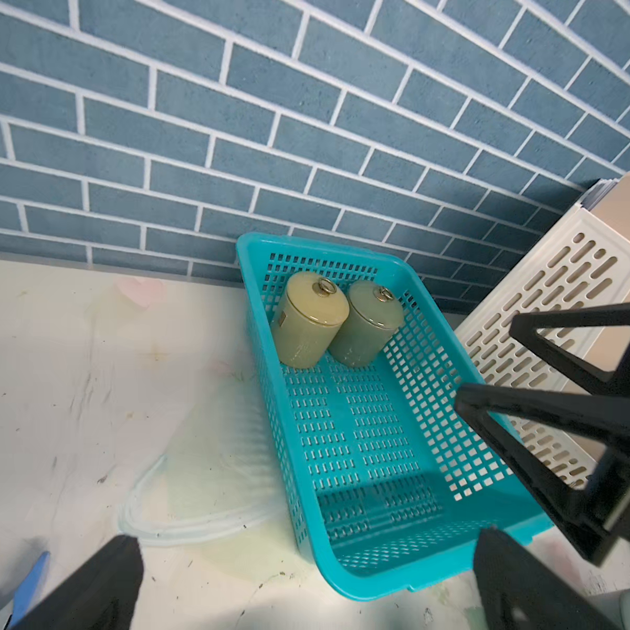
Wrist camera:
Prompt: Left of the end effector or right of it, where's the teal basket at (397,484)?
A: left B: right
Response: B

Prompt: In gripper-forward terms, how far away is the teal basket from the tips?
A: 43.4 cm B: 22.6 cm
Response: B

Prompt: how far left or right do the fingers have to go to be in line with the yellow-green canister at (313,307)
Response: right by 0.6 cm

Prompt: Tool tip moves 20 cm along its heading. Still short of the yellow-green canister at (313,307) afterwards?
A: No B: Yes
Response: B

